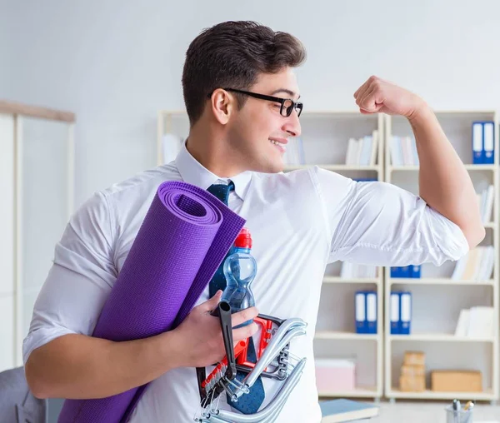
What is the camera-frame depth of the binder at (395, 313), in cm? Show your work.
Edge pixels: (394, 291), (394, 334)
True span parallel to the image plane: about 29.9 cm
Span in the image = 334 - 291 = 43 px
Focal length: about 720 px
Depth = focal length * true span / span in the image = 720 * 29.9 / 43 = 500.7 cm
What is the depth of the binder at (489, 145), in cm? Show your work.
Edge pixels: (488, 121), (489, 164)
True span parallel to the image plane: about 29.6 cm
Span in the image = sqrt((489 - 488)^2 + (164 - 121)^2) = 43 px
Depth = focal length * true span / span in the image = 720 * 29.6 / 43 = 495.6 cm
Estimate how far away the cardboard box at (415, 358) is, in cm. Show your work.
Edge pixels: (403, 358), (425, 358)
True span parallel to the image plane: about 15.4 cm
Span in the image = 425 - 403 = 22 px
Depth = focal length * true span / span in the image = 720 * 15.4 / 22 = 504.0 cm
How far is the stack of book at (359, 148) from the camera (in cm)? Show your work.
Edge pixels: (374, 130), (374, 165)
True span parallel to the image plane: about 24.8 cm
Span in the image = 165 - 130 = 35 px
Depth = focal length * true span / span in the image = 720 * 24.8 / 35 = 510.2 cm
